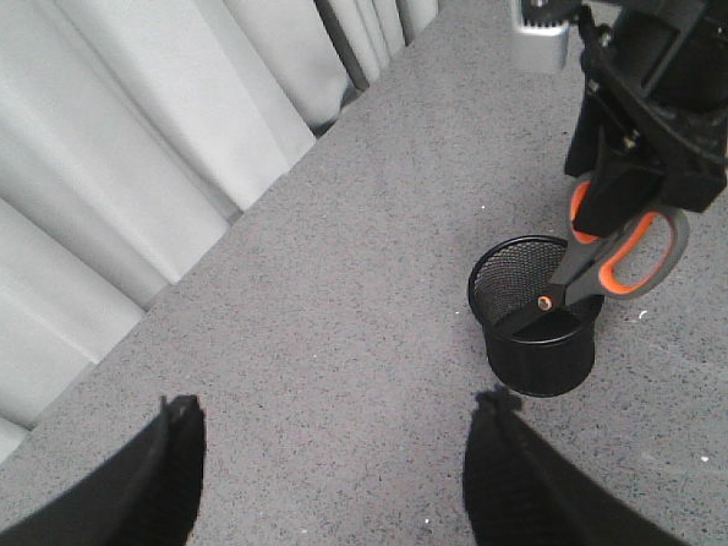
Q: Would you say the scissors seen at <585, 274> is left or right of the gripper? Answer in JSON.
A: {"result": "right"}
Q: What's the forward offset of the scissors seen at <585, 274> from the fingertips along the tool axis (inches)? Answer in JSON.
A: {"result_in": 10.7}
